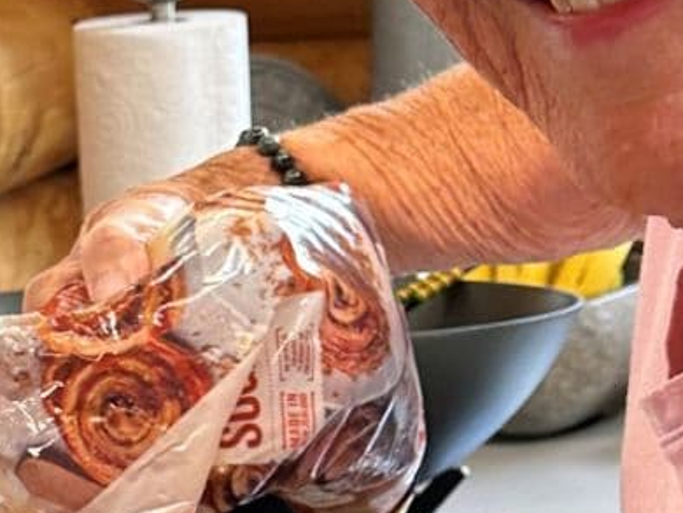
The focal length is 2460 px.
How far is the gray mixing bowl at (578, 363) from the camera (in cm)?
219.7
